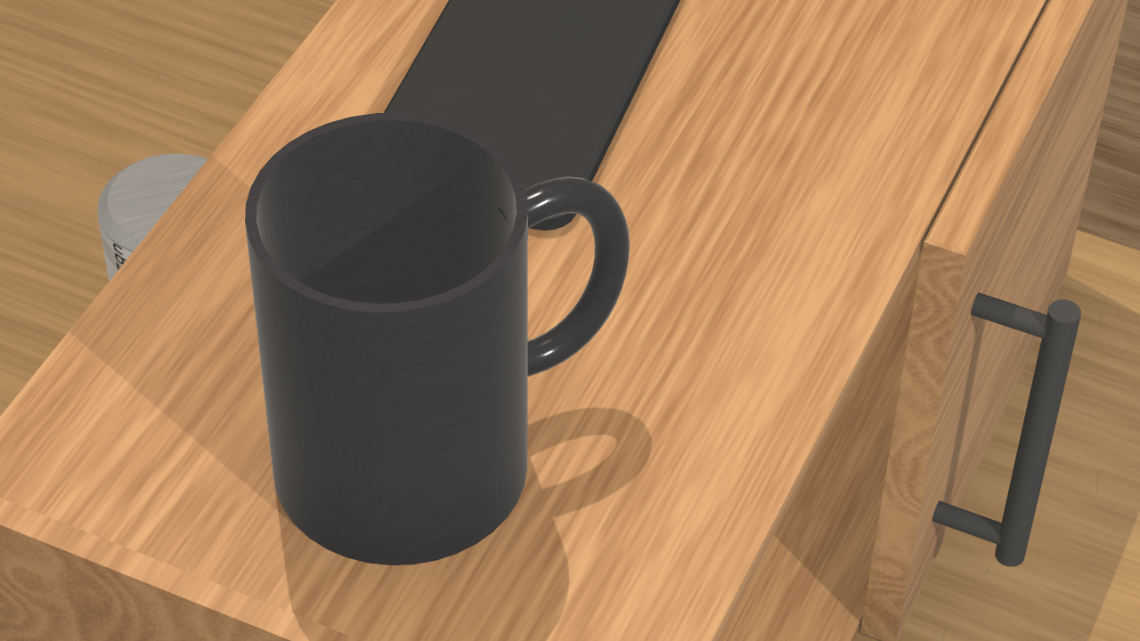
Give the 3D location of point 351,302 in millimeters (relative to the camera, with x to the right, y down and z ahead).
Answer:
(-55, -5, 659)

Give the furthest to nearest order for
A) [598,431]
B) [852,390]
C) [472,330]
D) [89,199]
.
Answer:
1. [89,199]
2. [852,390]
3. [598,431]
4. [472,330]

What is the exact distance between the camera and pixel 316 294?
0.660 metres

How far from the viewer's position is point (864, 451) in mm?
1033

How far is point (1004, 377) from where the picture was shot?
3.349ft

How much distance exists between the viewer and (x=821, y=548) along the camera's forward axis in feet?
3.280

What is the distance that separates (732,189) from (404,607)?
0.195 m

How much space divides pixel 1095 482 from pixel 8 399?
1.441 feet

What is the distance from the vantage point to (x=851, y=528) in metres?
1.007

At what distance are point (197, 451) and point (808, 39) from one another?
0.266 meters

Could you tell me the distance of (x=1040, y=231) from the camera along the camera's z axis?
0.978 metres

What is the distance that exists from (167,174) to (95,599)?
0.248 metres

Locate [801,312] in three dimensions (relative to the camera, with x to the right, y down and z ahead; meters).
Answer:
(0.071, -0.003, 0.802)

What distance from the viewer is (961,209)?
834 mm

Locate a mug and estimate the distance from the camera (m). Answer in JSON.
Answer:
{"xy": [416, 378], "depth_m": 0.677}

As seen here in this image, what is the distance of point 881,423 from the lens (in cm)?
104.3

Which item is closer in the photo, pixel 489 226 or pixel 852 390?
pixel 489 226

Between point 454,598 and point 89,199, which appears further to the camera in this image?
point 89,199
